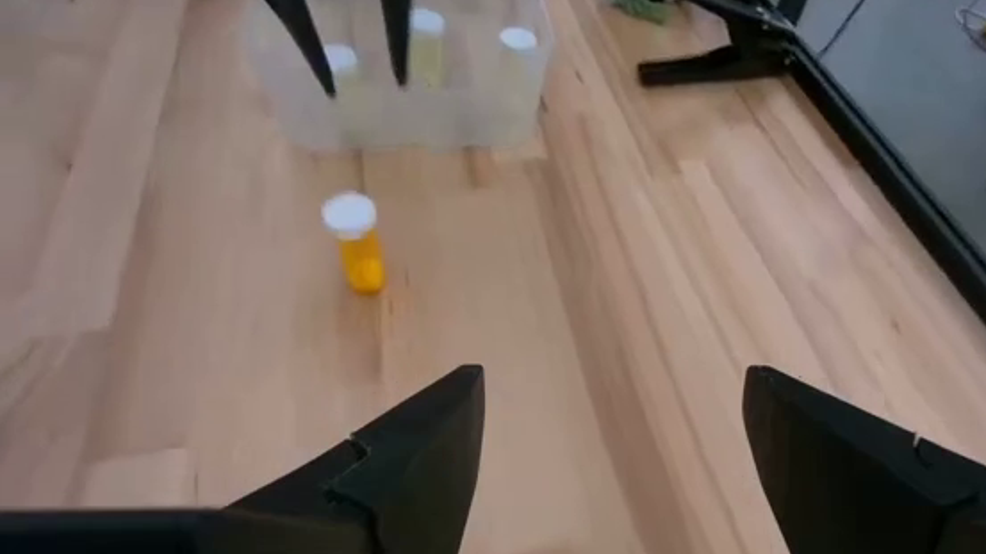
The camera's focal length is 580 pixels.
The end effector points straight at the round white cap at [517, 38] after shifting 1.8 in left and 3.1 in up.
The approach depth from the fingertips to the bottle at [350, 211] is about 8.0 in.
To reach the bottle at [350, 211], the hand has to go left.
